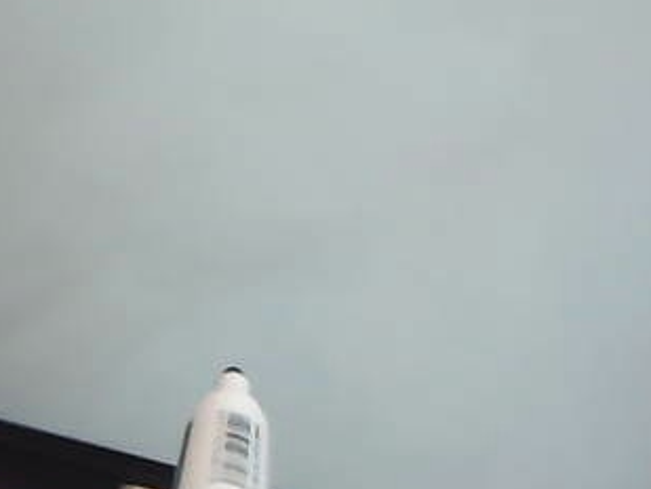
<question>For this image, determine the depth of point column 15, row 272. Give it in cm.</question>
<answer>37.0</answer>
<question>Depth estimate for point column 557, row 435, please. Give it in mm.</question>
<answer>376</answer>
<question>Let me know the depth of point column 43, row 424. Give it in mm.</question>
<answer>409</answer>
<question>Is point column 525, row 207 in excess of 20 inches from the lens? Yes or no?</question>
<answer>No.</answer>
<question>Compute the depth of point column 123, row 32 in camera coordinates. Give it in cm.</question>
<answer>31.4</answer>
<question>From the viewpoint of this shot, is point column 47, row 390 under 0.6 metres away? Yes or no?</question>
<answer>Yes.</answer>
